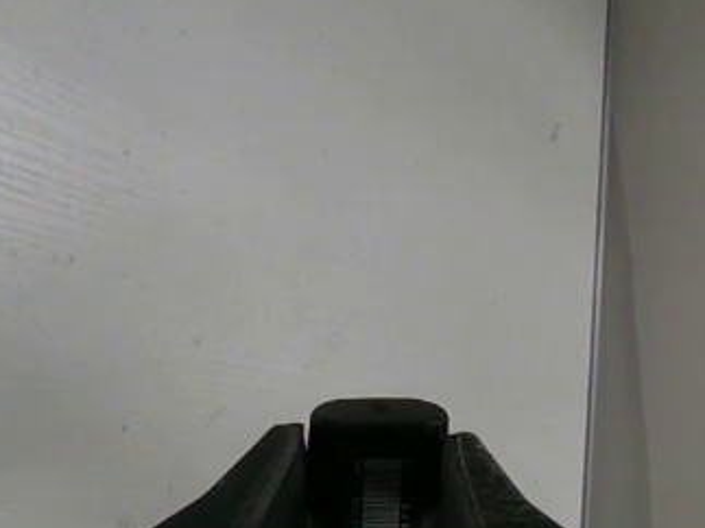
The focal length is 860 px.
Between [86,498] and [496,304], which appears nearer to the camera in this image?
[86,498]

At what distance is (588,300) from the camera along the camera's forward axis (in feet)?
2.381

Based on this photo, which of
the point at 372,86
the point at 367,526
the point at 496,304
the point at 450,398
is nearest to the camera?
the point at 367,526

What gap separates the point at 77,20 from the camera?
1.101 ft

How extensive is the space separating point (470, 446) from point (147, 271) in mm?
246

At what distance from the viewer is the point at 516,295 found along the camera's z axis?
0.616 metres

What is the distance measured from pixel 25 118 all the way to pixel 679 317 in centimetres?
64.0

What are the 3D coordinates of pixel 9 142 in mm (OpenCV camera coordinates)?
(-118, -41, 309)

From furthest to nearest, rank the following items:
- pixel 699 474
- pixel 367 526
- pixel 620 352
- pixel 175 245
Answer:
pixel 620 352 → pixel 699 474 → pixel 175 245 → pixel 367 526

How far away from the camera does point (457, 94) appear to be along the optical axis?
56.3cm

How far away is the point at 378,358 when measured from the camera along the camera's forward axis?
474mm

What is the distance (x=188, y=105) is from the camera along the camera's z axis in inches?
14.82

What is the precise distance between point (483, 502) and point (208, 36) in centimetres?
32.4

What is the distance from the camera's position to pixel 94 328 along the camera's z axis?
0.329 m

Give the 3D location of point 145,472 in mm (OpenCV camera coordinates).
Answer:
(-83, 84, 342)

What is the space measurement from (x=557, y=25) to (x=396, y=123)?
0.887ft

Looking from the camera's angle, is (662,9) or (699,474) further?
(662,9)

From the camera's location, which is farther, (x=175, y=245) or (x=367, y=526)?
(x=175, y=245)

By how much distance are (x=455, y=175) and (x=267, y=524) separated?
46.9 centimetres

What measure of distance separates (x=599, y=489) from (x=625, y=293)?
192 millimetres

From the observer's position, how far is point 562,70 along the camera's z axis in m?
0.704

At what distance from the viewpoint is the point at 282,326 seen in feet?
1.355

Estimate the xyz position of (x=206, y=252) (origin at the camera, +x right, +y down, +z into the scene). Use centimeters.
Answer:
(-6.3, -0.4, 37.8)
